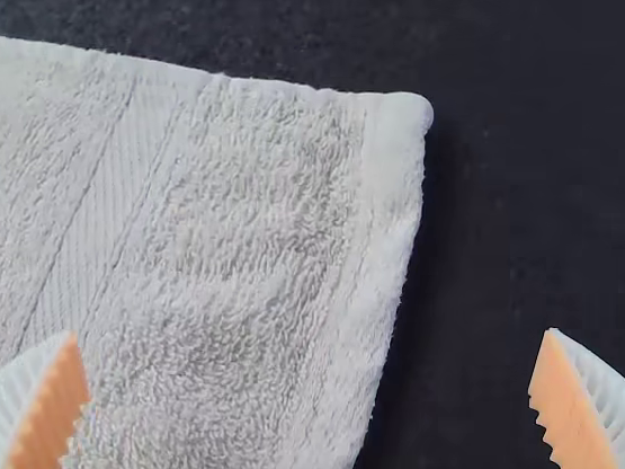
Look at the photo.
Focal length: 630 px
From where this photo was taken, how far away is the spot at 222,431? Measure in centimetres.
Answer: 13
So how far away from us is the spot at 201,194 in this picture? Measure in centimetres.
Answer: 15
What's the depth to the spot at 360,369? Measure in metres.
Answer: 0.13
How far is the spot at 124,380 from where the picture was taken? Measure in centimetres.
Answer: 13
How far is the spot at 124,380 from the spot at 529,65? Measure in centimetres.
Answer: 14
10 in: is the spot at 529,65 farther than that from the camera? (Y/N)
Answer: N
